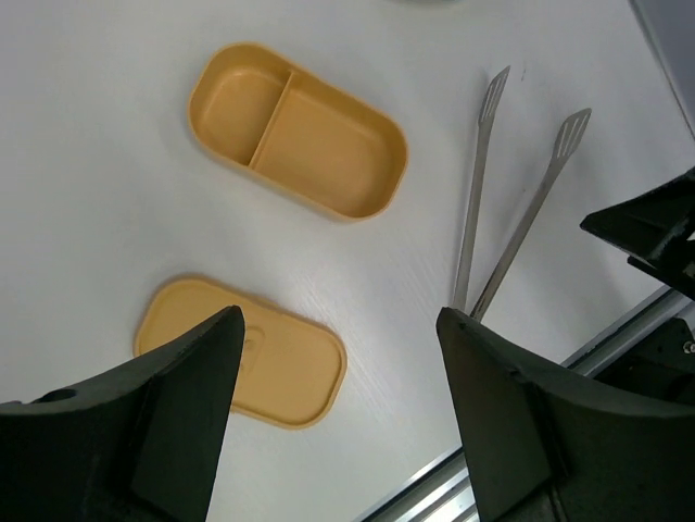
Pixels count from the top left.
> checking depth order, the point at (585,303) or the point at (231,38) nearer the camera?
The point at (231,38)
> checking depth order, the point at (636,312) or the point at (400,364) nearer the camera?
The point at (400,364)
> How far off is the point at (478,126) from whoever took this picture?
Approx. 44.4 centimetres
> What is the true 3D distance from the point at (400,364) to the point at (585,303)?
Approx. 22.9 centimetres
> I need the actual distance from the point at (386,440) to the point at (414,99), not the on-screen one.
Approx. 34.2 centimetres
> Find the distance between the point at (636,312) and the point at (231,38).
Approx. 52.7 centimetres
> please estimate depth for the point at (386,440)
Approx. 41.6 centimetres
